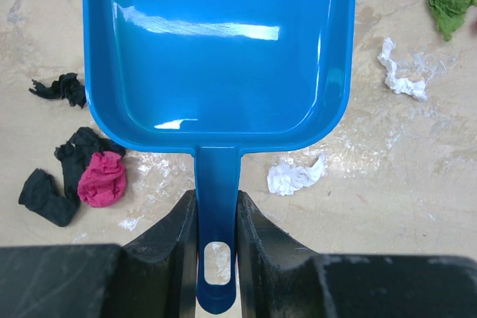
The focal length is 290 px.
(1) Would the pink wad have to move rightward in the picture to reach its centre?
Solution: yes
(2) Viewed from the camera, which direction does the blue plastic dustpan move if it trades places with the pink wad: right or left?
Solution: left
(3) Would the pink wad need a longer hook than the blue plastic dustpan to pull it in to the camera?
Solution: yes
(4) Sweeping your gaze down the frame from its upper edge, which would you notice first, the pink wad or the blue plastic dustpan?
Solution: the blue plastic dustpan
